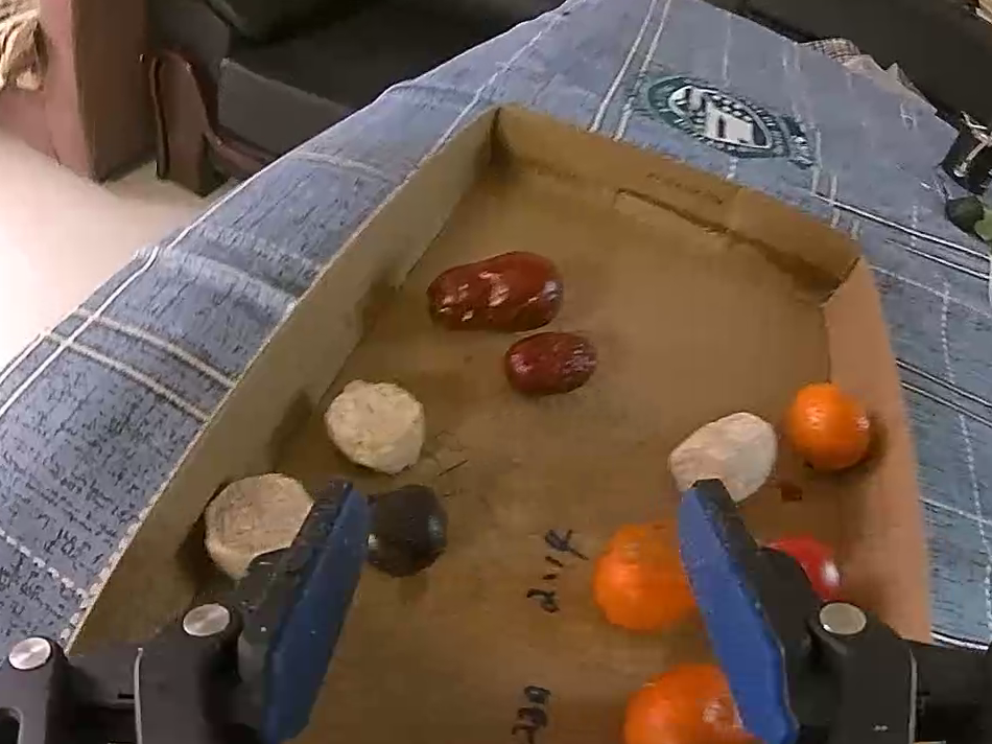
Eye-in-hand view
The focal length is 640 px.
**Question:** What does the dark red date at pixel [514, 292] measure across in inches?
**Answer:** 1.0 inches

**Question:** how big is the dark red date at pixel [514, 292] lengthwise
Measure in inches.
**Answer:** 1.9 inches

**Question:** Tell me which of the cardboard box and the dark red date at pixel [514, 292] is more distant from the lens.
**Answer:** the cardboard box

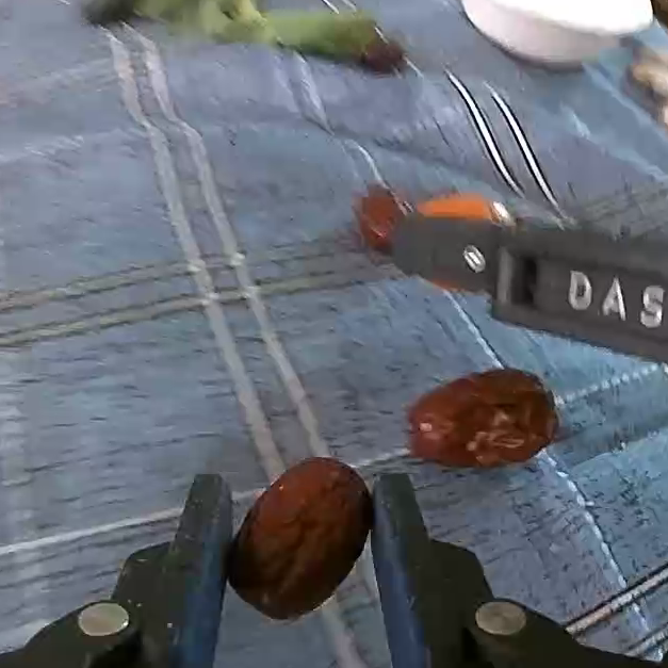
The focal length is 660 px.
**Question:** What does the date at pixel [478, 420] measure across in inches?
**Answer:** 1.0 inches

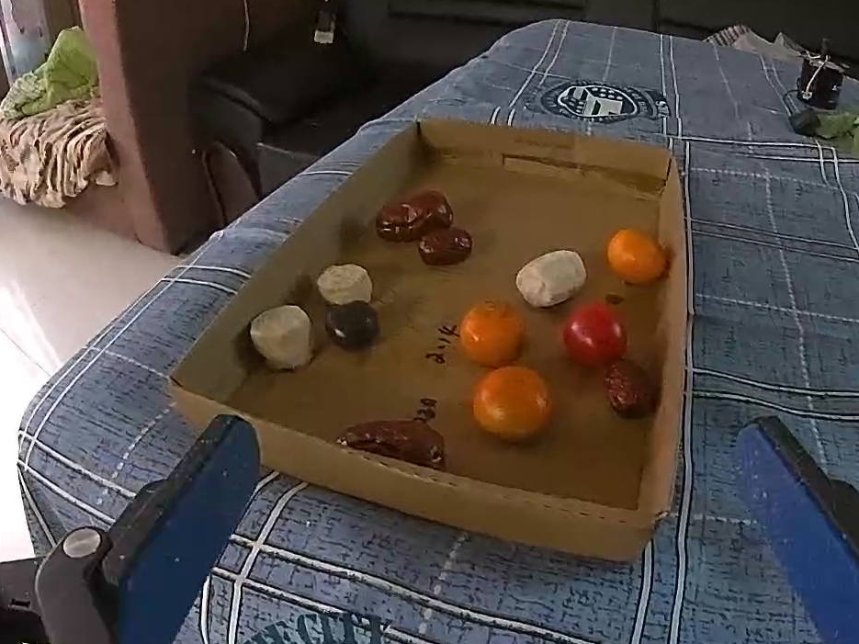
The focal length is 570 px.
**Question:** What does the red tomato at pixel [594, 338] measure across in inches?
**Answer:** 1.2 inches

